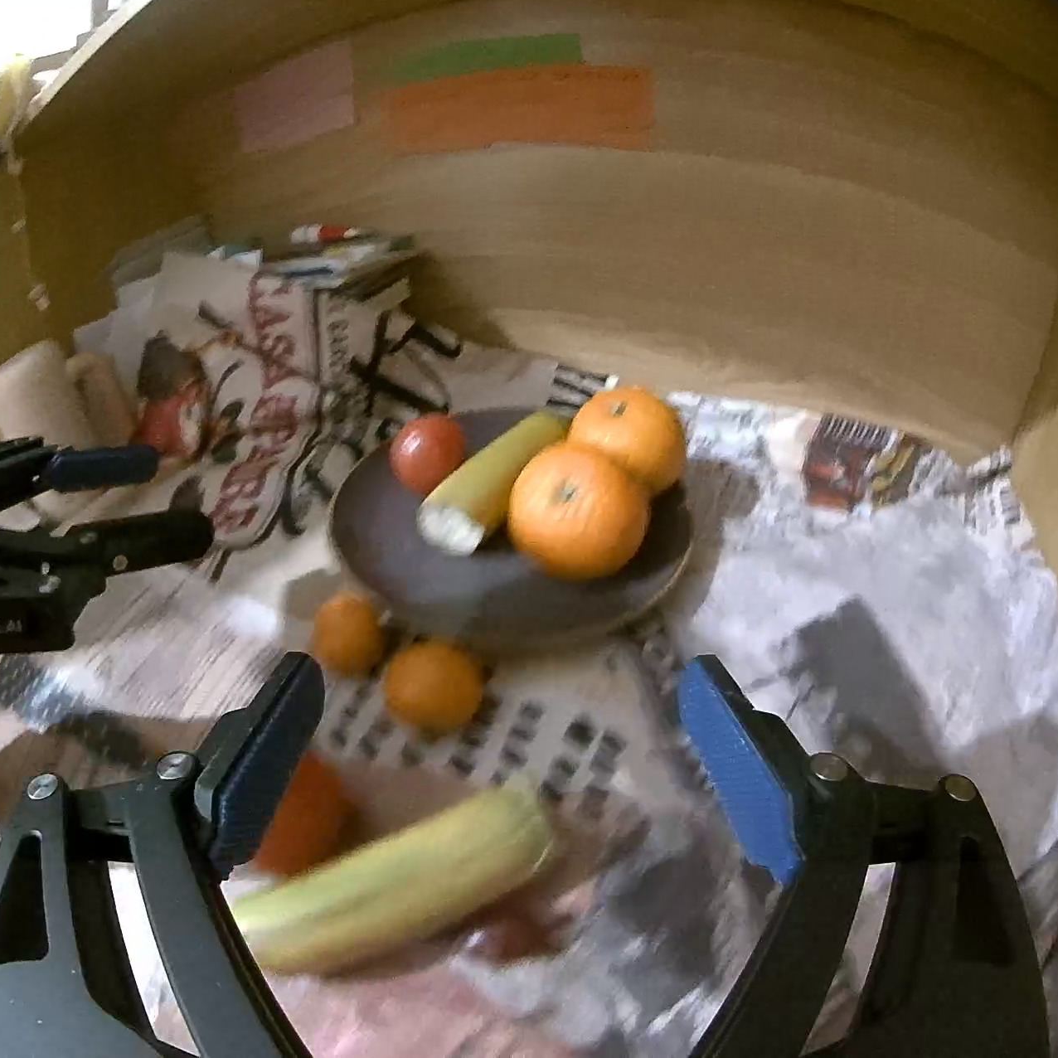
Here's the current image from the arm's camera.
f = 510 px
Input: width of the small orange fruit at pixel (432, 681)?
Output: 3.7 cm
Input: Which is farther away in this picture, the small orange fruit at pixel (432, 681) or the plate at pixel (487, 599)?
Output: the plate
